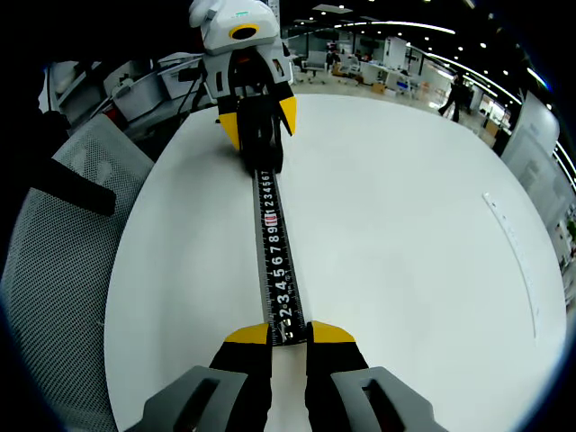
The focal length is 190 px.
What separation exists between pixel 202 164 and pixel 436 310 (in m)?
0.331

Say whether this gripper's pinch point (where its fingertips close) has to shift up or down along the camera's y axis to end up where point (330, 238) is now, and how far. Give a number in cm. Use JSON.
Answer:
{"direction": "up", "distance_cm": 5.3}

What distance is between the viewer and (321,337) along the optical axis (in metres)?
0.081

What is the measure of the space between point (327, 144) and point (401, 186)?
0.403ft

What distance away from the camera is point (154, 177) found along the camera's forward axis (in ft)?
0.777

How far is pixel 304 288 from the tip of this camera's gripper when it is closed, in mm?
25

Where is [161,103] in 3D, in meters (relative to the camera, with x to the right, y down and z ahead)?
(-0.916, -0.903, 0.903)

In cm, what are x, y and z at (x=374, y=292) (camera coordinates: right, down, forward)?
(6.9, 5.2, 13.9)

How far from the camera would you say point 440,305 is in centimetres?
12.5

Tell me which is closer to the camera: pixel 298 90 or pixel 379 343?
pixel 379 343

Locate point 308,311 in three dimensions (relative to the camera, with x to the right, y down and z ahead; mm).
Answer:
(14, 61, 133)

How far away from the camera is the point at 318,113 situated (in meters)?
0.332

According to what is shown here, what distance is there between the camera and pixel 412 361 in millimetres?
102

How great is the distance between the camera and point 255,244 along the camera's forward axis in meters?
0.167

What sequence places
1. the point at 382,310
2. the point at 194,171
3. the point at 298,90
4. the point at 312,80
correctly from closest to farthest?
the point at 382,310, the point at 194,171, the point at 298,90, the point at 312,80

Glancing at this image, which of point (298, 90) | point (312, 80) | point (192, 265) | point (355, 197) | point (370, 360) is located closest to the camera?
point (370, 360)

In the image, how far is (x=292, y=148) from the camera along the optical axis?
0.823 feet

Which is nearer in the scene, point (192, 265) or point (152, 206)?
point (192, 265)

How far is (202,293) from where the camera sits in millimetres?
141

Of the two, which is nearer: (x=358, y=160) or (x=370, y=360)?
(x=370, y=360)

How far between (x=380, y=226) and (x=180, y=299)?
19.8cm

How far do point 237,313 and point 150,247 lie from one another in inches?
4.88

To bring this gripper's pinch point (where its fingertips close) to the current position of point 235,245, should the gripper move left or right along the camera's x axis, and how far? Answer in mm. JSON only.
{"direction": "left", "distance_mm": 53}

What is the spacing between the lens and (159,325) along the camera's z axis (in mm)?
122

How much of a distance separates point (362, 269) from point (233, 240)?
0.117m

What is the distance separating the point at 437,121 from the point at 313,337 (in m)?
0.673

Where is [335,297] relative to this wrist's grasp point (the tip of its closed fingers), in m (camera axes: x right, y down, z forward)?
(0.031, -0.009, 0.013)
